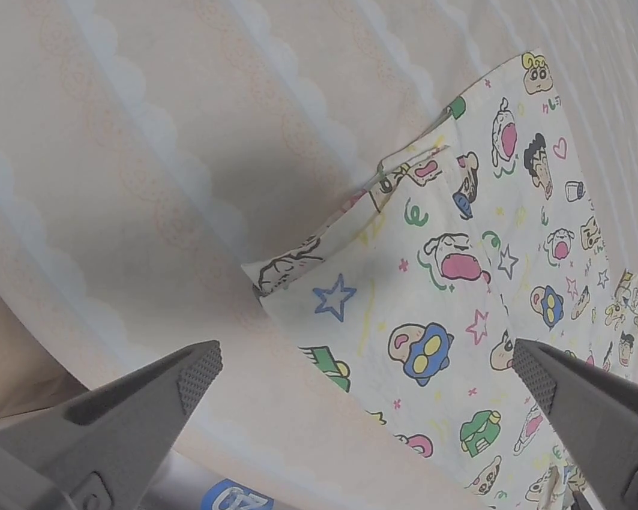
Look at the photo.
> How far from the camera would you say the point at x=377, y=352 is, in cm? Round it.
18 centimetres
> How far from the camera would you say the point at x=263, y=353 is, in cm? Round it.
17 centimetres
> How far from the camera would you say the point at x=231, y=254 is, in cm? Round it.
16 centimetres
